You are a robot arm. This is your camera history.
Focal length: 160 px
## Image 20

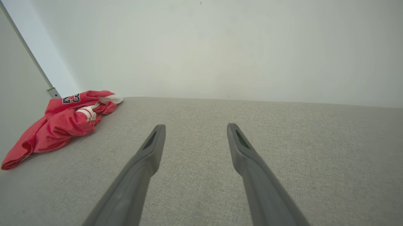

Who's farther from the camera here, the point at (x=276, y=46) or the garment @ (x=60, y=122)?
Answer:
point at (x=276, y=46)
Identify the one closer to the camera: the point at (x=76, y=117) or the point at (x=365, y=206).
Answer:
point at (x=365, y=206)
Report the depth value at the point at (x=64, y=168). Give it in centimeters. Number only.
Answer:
27.4
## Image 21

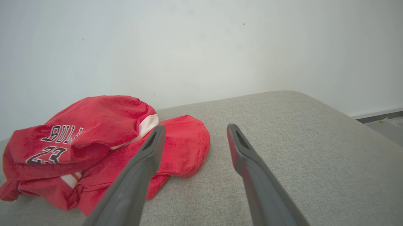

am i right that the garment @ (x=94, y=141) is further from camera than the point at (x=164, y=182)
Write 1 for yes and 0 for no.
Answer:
0
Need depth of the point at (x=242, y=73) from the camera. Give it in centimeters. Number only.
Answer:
61.5
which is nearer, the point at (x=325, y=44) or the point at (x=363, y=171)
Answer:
point at (x=363, y=171)
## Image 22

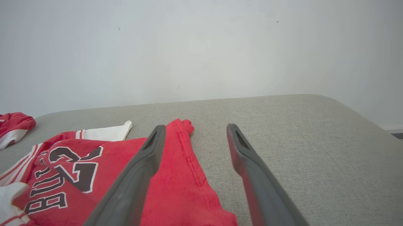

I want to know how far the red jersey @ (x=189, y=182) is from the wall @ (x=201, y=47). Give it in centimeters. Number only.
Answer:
52.0
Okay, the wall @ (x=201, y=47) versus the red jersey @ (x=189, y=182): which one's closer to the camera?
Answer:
red jersey
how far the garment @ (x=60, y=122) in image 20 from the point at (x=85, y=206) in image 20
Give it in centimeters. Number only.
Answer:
20.6
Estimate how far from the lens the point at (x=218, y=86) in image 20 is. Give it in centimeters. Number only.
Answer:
58.3
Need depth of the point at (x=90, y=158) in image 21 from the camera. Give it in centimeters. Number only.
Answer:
18.2
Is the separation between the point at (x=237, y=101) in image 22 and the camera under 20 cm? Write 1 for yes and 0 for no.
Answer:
0
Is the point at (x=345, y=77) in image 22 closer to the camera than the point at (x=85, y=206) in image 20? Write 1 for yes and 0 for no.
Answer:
0
